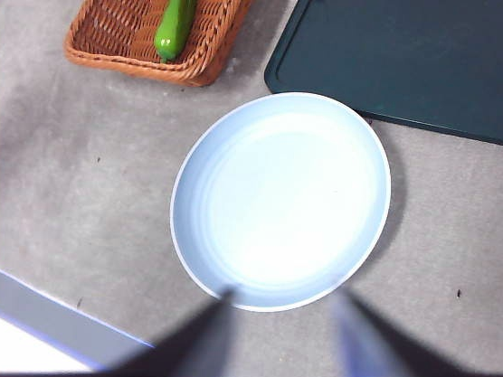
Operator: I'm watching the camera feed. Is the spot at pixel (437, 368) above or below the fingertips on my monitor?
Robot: In the picture, the spot at pixel (437, 368) is below the fingertips.
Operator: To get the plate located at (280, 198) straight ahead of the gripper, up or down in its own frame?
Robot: To aim directly at the plate located at (280, 198), the end effector must shift, in its own frame, down.
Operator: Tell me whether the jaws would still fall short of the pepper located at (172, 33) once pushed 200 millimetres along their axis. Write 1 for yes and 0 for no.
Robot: 1
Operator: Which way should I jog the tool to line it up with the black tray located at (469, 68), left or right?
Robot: Right.
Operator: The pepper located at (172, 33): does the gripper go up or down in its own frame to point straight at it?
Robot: In the gripper's frame, the vertical direction toward the pepper located at (172, 33) is up.
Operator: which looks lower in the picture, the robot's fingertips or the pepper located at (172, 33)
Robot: The robot's fingertips are lower in the picture.
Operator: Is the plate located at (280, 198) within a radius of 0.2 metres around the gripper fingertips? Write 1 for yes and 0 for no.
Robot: 0
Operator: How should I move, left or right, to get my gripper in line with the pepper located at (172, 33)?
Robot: left
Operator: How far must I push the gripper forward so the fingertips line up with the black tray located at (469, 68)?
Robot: It's 0.269 metres.
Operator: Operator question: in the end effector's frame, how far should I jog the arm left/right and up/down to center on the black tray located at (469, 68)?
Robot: Move the gripper 0.157 metres right and 0.063 metres up.
